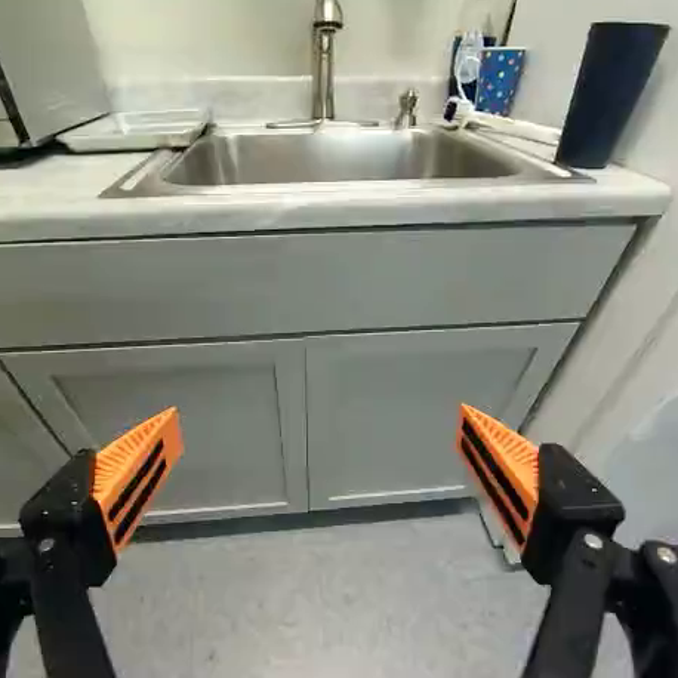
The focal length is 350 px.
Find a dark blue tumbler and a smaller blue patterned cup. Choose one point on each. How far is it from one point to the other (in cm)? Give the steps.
Dark blue tumbler: at (622, 49), depth ≈ 41.2 cm
Smaller blue patterned cup: at (501, 62), depth ≈ 70.4 cm
Difference across the image ≈ 20.7 cm
Depth difference = 70.4 − 41.2 = 29.2 cm
Distance = √(difference across the image² + depth difference²) = √(20.7² + 29.2²) = 35.8 cm
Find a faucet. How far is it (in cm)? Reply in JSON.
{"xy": [326, 19], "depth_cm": 53.8}
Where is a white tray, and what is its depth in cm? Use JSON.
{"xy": [162, 122], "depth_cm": 83.6}
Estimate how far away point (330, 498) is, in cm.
88.7
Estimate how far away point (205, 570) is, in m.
0.850
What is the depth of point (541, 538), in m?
0.114
